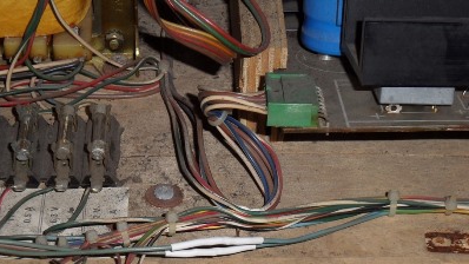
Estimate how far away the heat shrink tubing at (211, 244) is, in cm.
54.0
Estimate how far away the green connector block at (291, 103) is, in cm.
59.2
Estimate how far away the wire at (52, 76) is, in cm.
61.1
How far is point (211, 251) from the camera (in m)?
0.534
